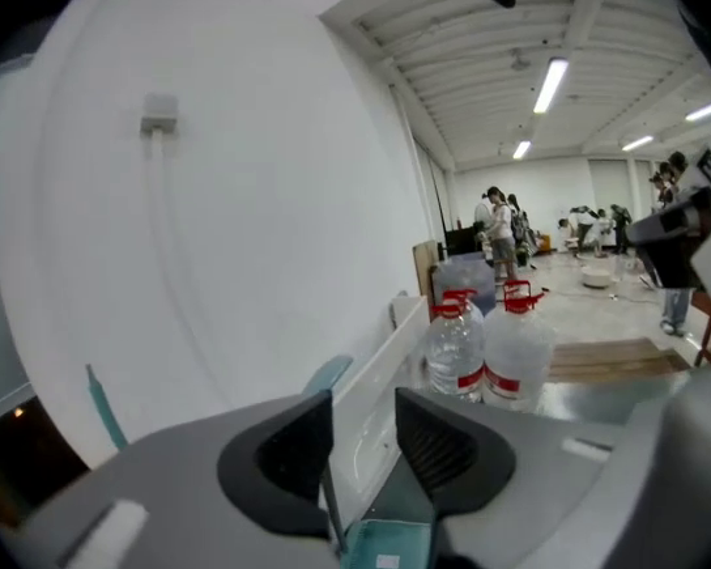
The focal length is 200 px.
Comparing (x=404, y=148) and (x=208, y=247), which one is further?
(x=404, y=148)

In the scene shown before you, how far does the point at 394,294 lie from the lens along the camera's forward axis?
107.7 centimetres

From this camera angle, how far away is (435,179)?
349.1cm

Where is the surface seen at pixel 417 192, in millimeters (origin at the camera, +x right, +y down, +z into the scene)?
(567, -853, 1696)

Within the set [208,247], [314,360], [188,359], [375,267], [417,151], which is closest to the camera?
[188,359]

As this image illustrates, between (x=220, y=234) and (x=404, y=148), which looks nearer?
(x=220, y=234)

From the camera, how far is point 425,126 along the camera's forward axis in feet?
8.247

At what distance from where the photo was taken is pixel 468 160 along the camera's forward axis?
14.410 feet

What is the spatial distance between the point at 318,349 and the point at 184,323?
0.384 meters

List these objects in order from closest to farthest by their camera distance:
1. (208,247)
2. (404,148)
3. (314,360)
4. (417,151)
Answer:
(208,247), (314,360), (404,148), (417,151)

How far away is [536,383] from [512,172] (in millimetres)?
5786

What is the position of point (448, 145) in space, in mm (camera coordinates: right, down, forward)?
(1995, -3051, 3575)

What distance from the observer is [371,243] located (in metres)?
0.933

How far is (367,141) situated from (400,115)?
1.138 meters

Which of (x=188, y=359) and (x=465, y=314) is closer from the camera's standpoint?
(x=188, y=359)

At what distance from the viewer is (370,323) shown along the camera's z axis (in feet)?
2.827

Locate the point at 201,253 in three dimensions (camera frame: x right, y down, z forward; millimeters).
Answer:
(-330, -71, 365)

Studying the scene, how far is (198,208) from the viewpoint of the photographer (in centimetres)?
35.8

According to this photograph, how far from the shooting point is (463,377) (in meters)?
0.650

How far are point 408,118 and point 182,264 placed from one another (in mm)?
3096

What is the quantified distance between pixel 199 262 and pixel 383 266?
2.647 feet

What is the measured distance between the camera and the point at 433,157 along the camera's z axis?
3.632 meters

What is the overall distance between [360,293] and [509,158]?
5.786 metres
